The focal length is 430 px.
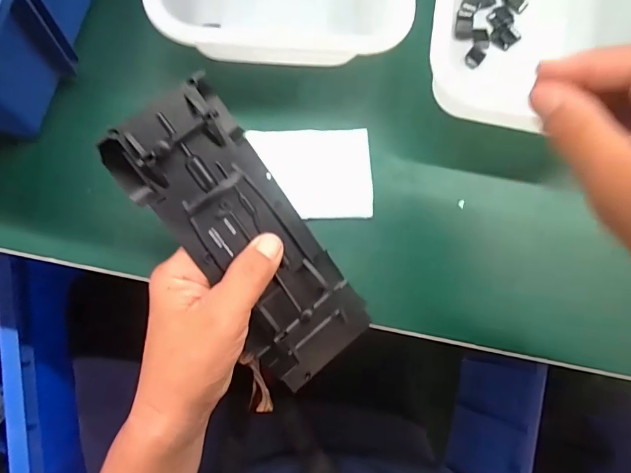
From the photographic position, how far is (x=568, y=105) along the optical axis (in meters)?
0.21

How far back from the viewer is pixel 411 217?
0.35 m

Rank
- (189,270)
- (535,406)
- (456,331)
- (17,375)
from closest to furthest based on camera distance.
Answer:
(189,270), (456,331), (17,375), (535,406)

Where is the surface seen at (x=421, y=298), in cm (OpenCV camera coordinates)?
(8.3, 4.9, 34.5)

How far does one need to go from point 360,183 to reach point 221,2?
18.9cm

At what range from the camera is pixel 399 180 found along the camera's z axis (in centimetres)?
34.8

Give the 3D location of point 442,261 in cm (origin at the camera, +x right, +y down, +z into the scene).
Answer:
(9.9, 1.9, 34.7)

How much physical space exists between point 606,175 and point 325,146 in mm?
191

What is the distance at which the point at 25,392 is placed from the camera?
1.444 feet

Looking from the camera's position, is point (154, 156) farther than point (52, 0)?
No

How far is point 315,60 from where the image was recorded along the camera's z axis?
1.167 feet

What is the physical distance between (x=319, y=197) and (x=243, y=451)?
0.27 metres

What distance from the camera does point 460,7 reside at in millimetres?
377

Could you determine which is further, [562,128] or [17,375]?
[17,375]

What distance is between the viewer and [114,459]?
23.4 centimetres

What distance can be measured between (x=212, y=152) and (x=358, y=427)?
1.211 ft

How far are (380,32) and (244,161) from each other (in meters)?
0.16

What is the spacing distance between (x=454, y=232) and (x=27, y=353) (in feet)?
1.54

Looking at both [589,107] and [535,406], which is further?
[535,406]

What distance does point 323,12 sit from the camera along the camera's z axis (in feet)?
1.18

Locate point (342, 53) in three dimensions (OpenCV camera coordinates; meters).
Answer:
(0.021, -0.151, 0.356)

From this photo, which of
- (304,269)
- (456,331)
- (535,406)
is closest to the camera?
(304,269)

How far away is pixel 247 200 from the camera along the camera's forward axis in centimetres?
25.1
